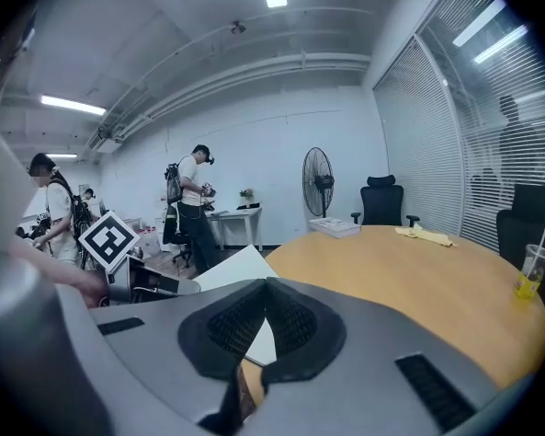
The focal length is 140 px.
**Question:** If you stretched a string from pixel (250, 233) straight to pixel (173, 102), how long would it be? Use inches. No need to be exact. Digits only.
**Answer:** 102

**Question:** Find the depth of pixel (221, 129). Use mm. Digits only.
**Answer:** 2011

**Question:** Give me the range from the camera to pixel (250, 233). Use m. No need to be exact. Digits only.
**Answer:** 1.75

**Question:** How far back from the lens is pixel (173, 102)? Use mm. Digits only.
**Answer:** 1591

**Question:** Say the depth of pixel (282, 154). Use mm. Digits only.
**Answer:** 1957

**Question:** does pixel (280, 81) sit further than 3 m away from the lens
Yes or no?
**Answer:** no

